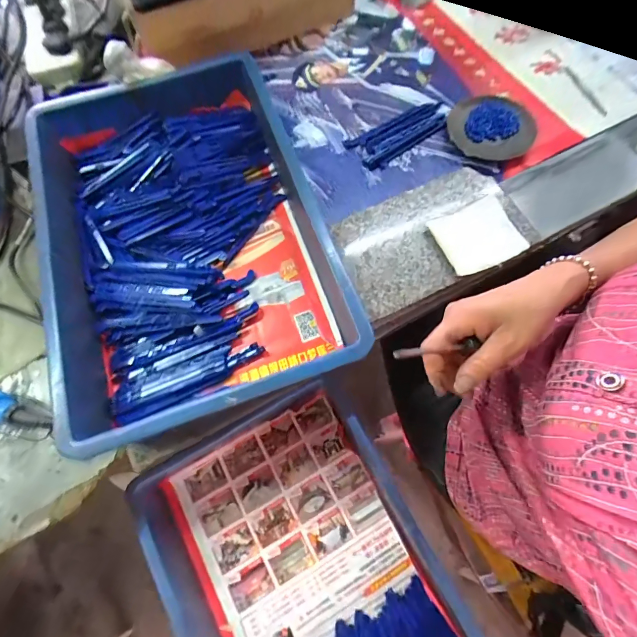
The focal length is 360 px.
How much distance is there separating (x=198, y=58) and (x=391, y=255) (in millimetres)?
726

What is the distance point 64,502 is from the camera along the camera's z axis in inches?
14.04

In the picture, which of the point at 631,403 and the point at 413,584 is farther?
the point at 413,584

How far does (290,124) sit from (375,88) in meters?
0.153

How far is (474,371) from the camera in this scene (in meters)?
0.288

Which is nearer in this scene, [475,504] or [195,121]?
[475,504]

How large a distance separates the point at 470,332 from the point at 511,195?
25.3cm

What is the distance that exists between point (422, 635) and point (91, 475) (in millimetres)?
437

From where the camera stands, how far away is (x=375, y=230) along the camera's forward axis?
0.424 m

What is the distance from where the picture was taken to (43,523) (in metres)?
0.349

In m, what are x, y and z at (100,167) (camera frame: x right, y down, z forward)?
(-0.282, -0.196, 0.462)

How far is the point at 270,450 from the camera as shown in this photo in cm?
52.0

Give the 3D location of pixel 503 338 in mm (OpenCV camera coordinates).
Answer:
(148, 16, 284)

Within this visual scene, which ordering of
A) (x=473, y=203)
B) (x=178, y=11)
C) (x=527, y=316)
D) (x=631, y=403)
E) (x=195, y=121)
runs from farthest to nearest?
(x=178, y=11) > (x=195, y=121) > (x=473, y=203) > (x=527, y=316) > (x=631, y=403)

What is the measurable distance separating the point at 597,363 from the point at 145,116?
0.583 meters

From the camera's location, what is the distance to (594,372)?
0.257 m

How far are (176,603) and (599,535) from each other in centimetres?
42.8

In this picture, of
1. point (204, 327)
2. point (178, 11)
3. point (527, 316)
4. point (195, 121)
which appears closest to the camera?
point (527, 316)

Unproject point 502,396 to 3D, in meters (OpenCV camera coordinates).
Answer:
(0.198, 0.084, 0.383)

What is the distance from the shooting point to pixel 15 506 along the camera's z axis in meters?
0.359

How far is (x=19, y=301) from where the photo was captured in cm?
42.6

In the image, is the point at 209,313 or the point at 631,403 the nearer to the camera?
the point at 631,403

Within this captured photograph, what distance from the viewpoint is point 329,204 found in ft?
1.532
